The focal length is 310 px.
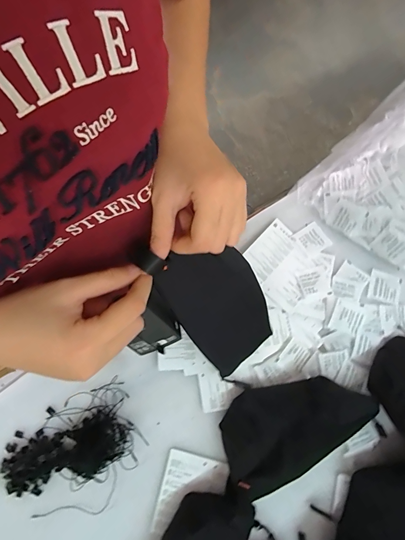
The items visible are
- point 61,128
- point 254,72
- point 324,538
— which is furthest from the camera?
point 254,72

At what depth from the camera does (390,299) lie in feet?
1.358

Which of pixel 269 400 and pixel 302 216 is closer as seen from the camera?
pixel 269 400

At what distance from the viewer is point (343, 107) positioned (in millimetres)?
1365

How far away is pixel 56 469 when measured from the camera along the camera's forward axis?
14.44 inches

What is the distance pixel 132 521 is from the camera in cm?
37.1

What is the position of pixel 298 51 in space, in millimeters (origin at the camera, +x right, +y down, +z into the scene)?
(446, -1020, 1465)

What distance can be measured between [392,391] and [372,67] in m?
1.627

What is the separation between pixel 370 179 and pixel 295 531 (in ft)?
1.410

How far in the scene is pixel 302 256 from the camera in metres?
0.427

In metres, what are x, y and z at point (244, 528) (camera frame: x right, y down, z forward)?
(0.047, 0.291, 0.354)

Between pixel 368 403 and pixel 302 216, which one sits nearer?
pixel 368 403

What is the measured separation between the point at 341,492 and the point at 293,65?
5.382 feet

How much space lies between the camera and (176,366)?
38.9 centimetres

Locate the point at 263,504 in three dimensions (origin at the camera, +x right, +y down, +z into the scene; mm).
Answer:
(70, 271, 362)

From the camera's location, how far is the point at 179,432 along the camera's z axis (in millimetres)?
384

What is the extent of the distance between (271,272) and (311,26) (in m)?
1.631

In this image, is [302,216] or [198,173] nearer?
[198,173]

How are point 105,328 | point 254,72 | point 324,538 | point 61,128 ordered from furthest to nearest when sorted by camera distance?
point 254,72, point 324,538, point 105,328, point 61,128

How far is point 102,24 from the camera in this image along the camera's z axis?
0.160 m

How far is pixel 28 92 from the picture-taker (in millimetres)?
158

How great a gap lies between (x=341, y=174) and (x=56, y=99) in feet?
1.229

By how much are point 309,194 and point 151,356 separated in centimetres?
31.0
